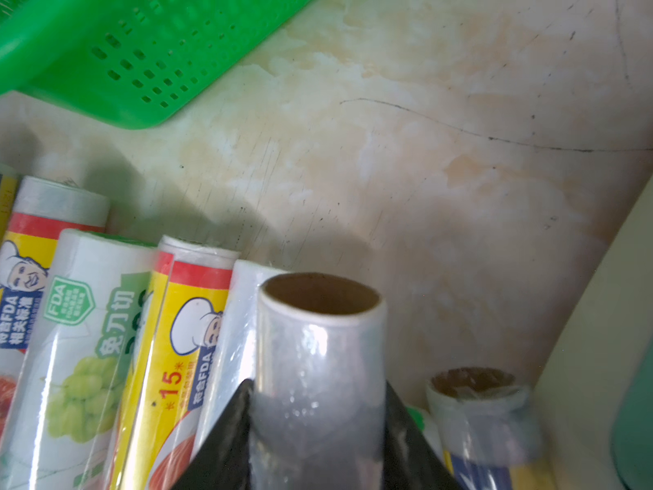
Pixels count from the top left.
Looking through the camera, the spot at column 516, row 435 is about 10.0 cm away.
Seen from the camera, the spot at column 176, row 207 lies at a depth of 16.1 cm.
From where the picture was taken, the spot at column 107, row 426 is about 12.5 cm away.
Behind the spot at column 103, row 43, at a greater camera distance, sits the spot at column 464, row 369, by 4.0 cm.
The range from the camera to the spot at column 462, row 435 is 10.3 cm.
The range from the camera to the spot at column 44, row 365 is 11.5 cm.
